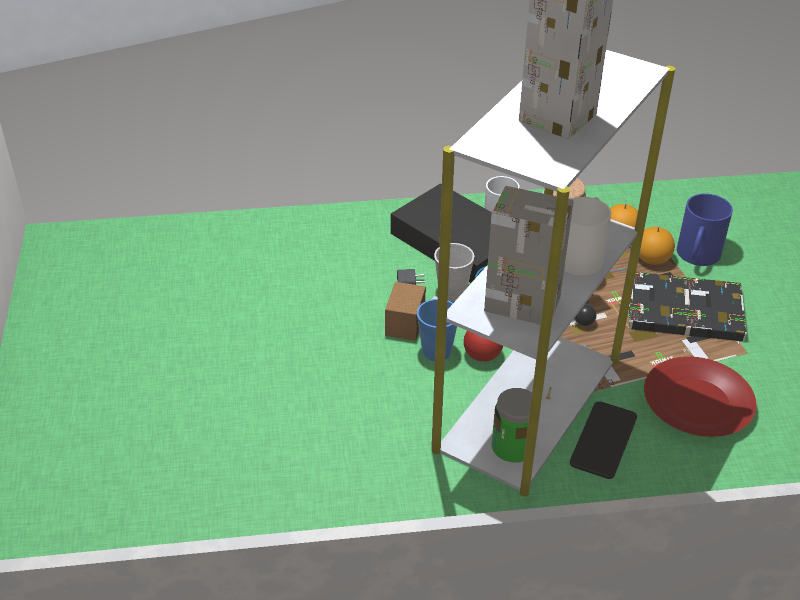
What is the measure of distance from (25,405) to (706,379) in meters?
1.14

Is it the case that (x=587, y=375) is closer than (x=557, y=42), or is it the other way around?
(x=557, y=42)

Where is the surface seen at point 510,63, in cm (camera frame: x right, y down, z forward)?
(42.0, -89.9, 420.9)

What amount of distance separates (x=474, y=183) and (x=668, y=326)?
5.690 ft

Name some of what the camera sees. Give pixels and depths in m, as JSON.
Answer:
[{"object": "phone", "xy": [603, 440], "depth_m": 1.768}, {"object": "plate", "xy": [700, 396], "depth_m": 1.847}]

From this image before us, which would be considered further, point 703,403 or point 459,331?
point 459,331

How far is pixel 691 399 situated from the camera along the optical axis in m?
1.84

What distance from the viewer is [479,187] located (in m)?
3.60

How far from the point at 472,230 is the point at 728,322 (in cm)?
49.8

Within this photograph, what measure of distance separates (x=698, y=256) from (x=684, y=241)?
0.04m

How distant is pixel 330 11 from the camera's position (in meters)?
4.51

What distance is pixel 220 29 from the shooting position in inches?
173.00

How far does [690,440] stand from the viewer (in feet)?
5.84

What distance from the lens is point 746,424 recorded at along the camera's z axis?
178.1cm

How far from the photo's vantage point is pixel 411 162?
371.0 cm

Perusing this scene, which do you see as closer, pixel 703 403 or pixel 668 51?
pixel 703 403

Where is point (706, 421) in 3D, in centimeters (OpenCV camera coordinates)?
(50.0, 19.8, 180.5)

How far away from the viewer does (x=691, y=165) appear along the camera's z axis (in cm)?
370.8
